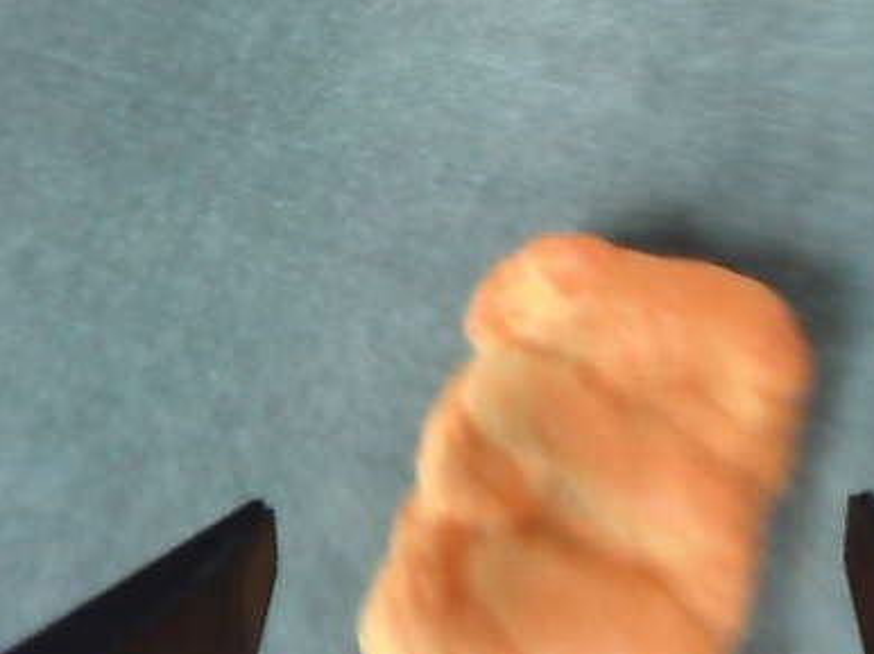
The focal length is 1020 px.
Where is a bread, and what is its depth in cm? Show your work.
Pixel: (576, 528)
Endpoints: (396, 518), (750, 606)
Size in the image = √((750 − 396)² + (606 − 518)²) = 365 px
Real size ≈ 5.8 cm
Distance = focal length × real size ÷ size in the image = 1020 × 5.8 ÷ 365 = 16.2 cm
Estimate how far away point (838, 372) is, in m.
0.183
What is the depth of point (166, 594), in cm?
9.7
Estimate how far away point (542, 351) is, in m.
0.162
